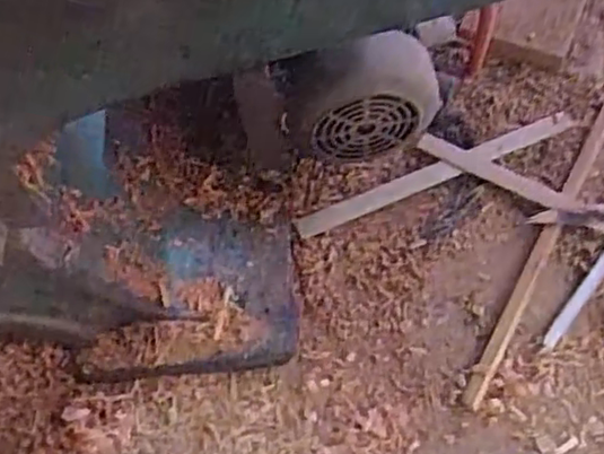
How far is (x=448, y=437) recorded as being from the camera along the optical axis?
99.9cm

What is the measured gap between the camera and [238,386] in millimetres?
1024

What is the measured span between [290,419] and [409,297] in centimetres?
25.7

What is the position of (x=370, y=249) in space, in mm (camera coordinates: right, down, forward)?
(107, 34, 1151)

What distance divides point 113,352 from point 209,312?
13.8cm

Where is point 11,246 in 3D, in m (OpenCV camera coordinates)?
(-0.321, 0.022, 0.817)

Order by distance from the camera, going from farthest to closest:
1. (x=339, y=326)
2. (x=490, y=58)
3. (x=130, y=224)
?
(x=490, y=58)
(x=339, y=326)
(x=130, y=224)

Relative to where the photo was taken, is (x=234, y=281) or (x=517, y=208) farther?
(x=517, y=208)

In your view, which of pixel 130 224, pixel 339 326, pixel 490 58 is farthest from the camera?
pixel 490 58

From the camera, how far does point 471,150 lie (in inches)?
48.28

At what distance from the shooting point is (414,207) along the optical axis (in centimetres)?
118.3

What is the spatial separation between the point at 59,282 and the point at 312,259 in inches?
15.89

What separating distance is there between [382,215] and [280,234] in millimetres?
180

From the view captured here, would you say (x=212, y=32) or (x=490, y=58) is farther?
(x=490, y=58)

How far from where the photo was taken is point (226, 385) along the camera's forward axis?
1.02m

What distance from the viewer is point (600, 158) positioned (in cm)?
121.9

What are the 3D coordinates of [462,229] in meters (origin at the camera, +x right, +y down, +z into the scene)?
(0.252, 0.004, 1.159)

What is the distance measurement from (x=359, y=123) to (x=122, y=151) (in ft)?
1.11

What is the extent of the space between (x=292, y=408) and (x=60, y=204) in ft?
1.36

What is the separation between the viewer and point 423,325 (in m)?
1.09

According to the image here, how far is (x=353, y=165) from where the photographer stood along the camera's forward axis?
1.20 metres

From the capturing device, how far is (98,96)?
624 millimetres
